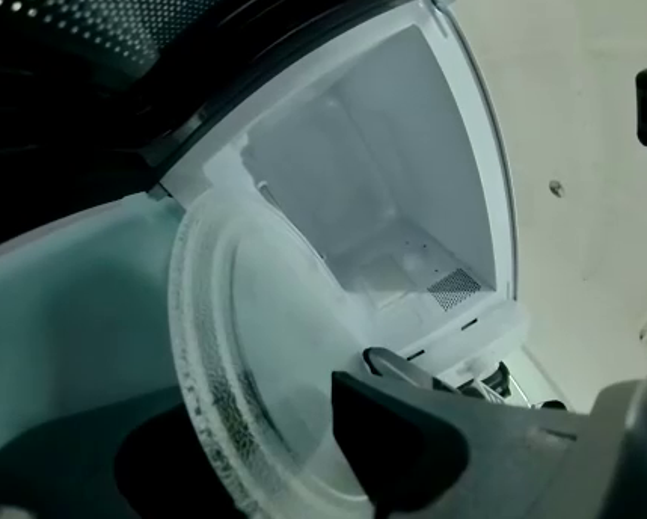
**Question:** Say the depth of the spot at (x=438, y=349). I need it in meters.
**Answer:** 0.270

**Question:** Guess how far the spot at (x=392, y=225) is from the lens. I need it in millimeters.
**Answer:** 443

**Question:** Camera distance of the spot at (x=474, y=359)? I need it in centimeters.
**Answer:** 25.1

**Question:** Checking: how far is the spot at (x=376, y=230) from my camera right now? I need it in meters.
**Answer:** 0.459

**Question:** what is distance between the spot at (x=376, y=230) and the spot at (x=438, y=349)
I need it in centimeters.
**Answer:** 25.8

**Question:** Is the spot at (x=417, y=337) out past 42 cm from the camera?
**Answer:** No.

